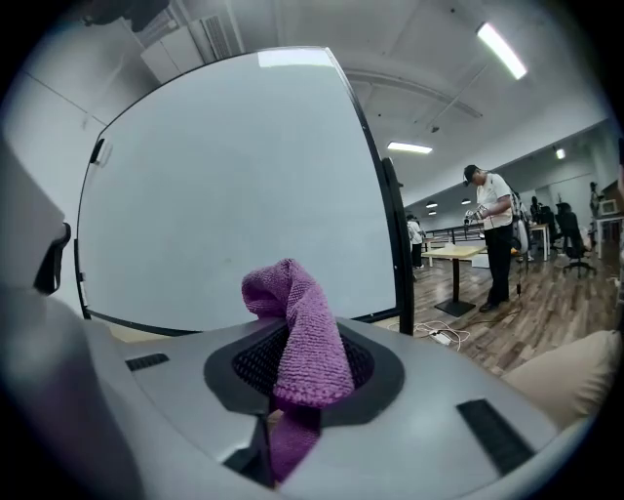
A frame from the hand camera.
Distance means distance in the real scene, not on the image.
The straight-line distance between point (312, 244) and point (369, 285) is 5.0 inches.
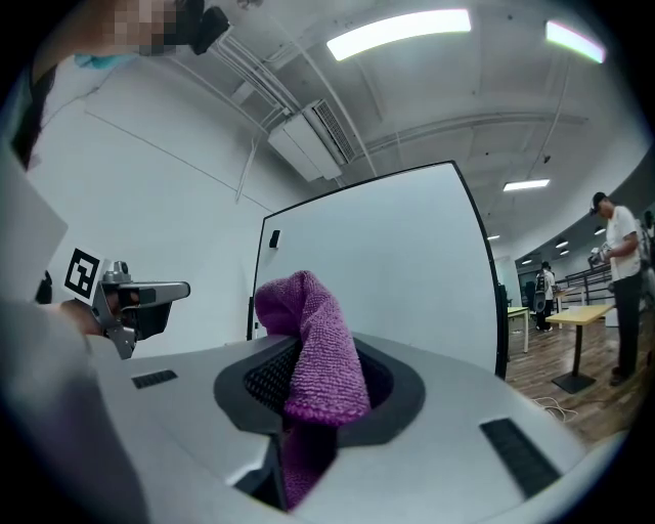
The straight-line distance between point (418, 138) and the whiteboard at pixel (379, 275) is 96.8 inches.
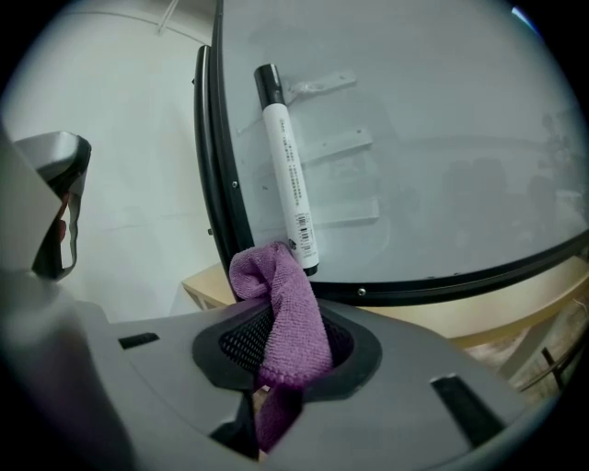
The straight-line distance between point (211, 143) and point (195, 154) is 19.9 inches.
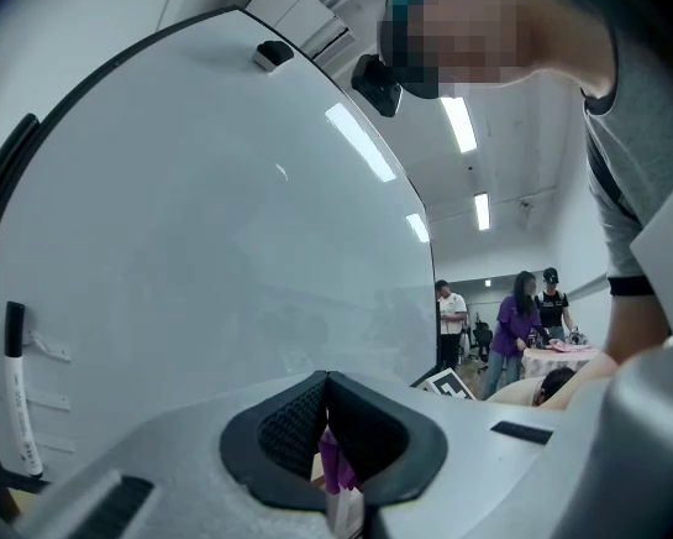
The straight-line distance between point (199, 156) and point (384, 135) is 109.6 inches.
